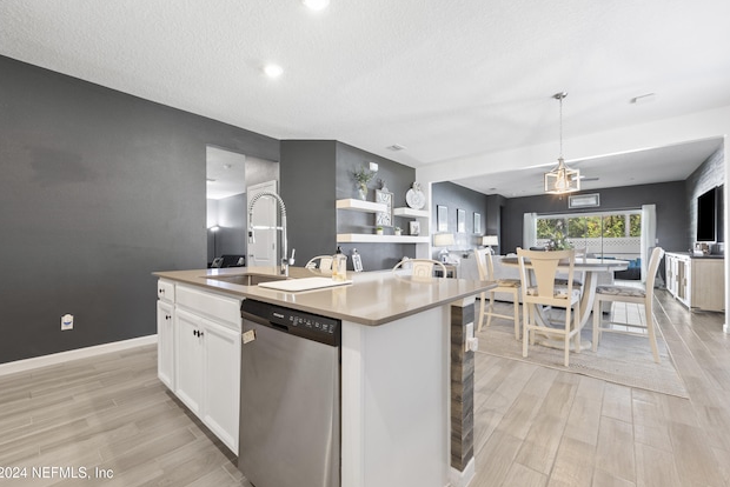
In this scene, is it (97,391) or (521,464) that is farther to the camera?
(97,391)

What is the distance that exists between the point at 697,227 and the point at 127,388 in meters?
8.85

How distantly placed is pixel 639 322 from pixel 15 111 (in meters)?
7.06

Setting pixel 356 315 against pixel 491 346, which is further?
pixel 491 346

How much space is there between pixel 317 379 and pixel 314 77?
286 centimetres

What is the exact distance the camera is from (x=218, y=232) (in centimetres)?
1036

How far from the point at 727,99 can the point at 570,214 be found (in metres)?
6.59

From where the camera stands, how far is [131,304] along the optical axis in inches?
128

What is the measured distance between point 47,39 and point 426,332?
11.5 ft

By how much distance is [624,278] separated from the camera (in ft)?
30.1

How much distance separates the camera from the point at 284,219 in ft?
6.87

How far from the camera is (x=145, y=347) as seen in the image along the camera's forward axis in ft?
10.7

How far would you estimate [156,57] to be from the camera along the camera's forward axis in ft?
8.65

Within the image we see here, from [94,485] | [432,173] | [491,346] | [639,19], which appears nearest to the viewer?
[94,485]

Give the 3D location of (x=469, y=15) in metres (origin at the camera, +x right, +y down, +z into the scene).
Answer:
(0.73, -1.60, 2.22)

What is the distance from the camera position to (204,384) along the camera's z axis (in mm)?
1711

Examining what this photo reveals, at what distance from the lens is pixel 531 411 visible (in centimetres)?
205

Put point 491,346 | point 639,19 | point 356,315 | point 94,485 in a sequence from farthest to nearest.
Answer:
point 491,346 → point 639,19 → point 94,485 → point 356,315

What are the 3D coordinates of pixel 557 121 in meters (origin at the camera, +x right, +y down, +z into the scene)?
(2.50, -1.59, 4.11)

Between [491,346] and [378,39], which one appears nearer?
[378,39]

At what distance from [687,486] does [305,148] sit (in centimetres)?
484

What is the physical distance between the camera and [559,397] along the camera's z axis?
223 centimetres

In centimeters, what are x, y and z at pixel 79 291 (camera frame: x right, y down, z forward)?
(-270, 45, 294)
